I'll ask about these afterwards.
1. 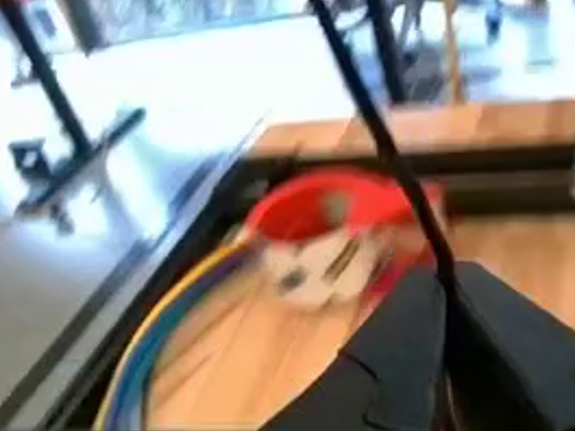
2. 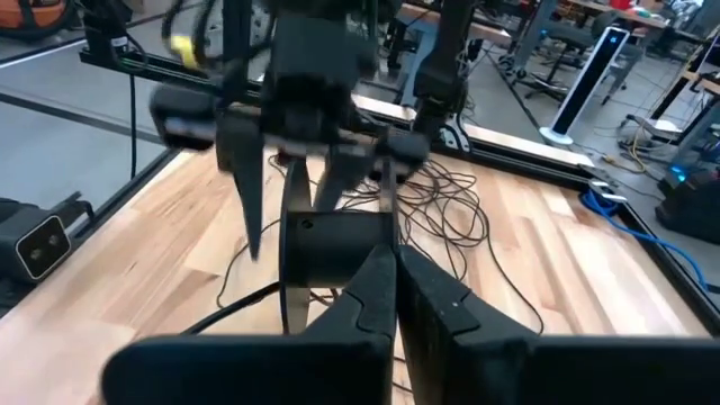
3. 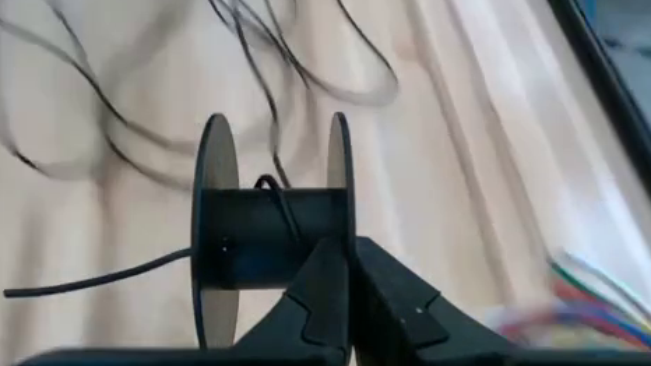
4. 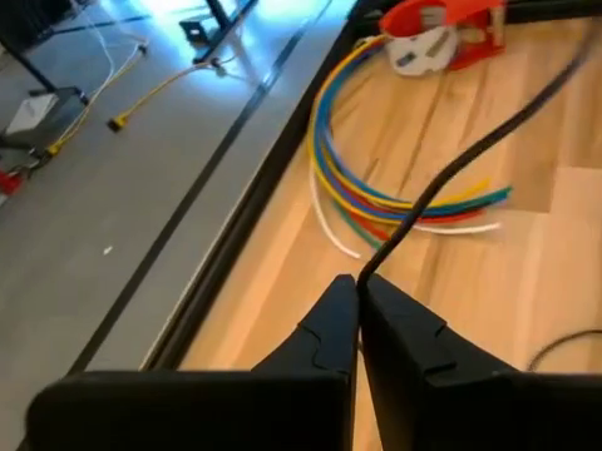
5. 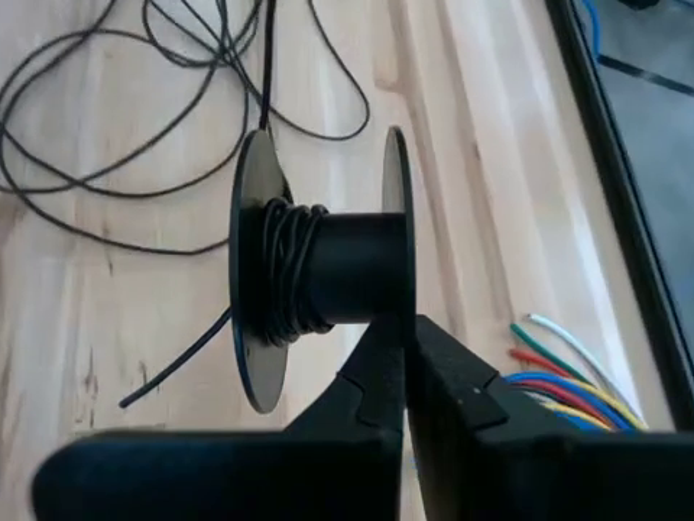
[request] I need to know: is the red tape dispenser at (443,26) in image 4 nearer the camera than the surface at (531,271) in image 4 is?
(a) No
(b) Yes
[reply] a
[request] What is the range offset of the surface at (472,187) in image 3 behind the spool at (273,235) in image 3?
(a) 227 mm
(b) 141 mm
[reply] a
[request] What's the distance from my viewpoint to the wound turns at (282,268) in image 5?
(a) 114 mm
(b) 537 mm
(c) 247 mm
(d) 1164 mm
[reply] a
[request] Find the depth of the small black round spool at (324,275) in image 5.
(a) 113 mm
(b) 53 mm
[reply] a
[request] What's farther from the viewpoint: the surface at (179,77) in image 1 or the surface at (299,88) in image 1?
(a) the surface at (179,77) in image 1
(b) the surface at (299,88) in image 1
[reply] a
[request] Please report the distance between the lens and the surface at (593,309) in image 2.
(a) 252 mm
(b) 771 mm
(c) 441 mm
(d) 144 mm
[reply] c
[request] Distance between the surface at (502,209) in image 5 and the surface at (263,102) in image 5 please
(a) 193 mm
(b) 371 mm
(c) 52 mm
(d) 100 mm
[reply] a
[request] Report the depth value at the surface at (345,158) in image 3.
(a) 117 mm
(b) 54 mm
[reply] a
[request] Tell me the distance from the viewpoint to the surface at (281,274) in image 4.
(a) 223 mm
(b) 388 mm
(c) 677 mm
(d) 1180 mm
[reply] b
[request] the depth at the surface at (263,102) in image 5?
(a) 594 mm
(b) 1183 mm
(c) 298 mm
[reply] c
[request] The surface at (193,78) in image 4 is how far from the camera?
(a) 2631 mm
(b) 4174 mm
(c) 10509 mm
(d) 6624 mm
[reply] a
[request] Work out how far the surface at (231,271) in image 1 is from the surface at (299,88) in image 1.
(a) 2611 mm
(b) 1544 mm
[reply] a
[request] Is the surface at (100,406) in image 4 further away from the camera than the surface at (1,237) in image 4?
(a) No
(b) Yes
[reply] a
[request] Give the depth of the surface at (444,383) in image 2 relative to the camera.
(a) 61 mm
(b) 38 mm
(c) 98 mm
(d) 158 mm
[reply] a
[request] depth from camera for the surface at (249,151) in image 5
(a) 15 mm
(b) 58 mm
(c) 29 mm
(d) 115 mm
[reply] d
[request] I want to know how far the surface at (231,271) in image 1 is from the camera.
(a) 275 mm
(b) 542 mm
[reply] b
